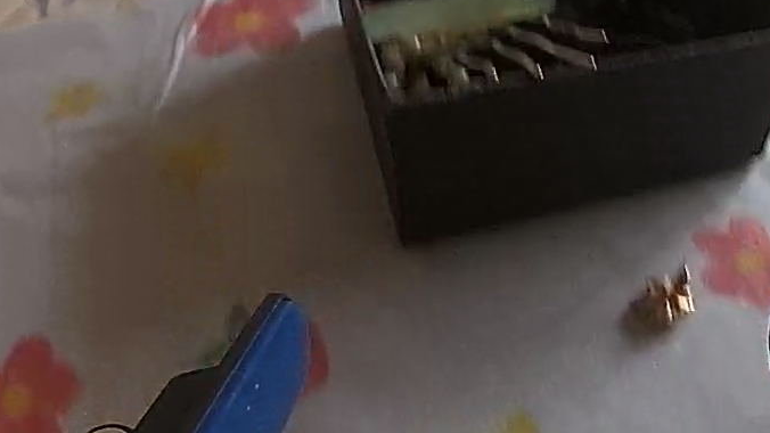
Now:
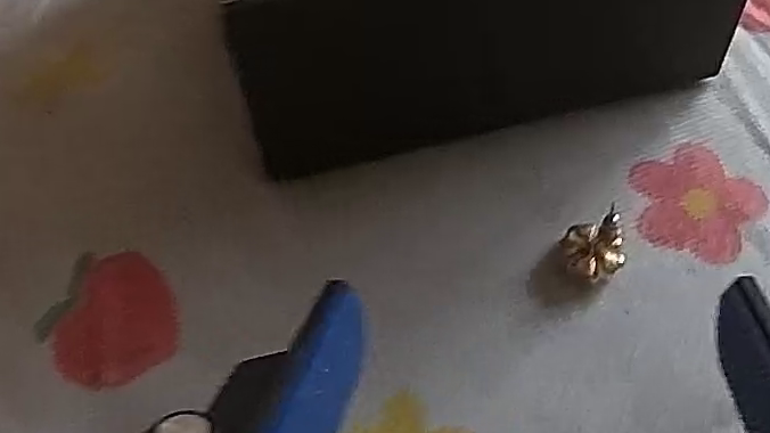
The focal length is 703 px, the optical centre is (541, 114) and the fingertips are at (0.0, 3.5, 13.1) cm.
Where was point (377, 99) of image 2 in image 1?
[496, 181]
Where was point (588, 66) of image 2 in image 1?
[659, 154]
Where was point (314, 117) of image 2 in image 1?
[446, 195]
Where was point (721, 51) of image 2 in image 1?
[763, 138]
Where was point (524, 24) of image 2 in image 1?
[613, 122]
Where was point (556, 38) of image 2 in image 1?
[636, 132]
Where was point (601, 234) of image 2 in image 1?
[676, 286]
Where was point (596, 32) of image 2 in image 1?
[666, 127]
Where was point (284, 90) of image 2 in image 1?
[425, 173]
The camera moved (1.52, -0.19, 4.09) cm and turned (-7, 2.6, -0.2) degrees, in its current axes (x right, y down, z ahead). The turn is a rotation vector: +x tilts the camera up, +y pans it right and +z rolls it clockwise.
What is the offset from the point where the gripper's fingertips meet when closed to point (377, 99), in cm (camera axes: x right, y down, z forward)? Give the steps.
Same point in image 1: (496, 181)
Lens distortion: small
Without the rotation = (496, 181) rotated by (7, -2.6, 0.2) degrees = (464, 95)
Parallax in x = 464 - 377 = 87 px
Pixels from centre = 464 - 541 = -77 px
Depth = (focal length × move right - pixels from centre × move ahead) / parallax = (703 × 1.52 - (-77) × 4.09) / 87 = (1068.56 - (-314.93)) / 87 = 1383.49 / 87 = 15.9 cm
Right of the camera = (x - centre x) × depth / focal length = (377 - 541) × 15.9 / 703 = -3.7 cm
Down from the camera = (y - centre y) × depth / focal length = (99 - 114) × 15.9 / 703 = -0.3 cm
From the fingertips = (right, down, depth) - fingertips = (-3.7, -0.3, 15.9) - (0.0, 3.5, 13.1) = (-3.7, -3.8, 2.8) cm
Would closing now pinch that exact spot? no
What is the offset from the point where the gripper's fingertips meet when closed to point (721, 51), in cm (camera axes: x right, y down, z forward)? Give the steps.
Same point in image 1: (763, 138)
Lens distortion: too large to triangulate
Depth ≈ 18.9 cm
Right of the camera ≈ 5.0 cm
Down from the camera ≈ -1.7 cm
From the fingertips = (right, down, depth) - fingertips = (5.0, -1.7, 18.9) - (0.0, 3.5, 13.1) = (5.0, -5.2, 5.8) cm
Would closing now pinch that exact spot? no
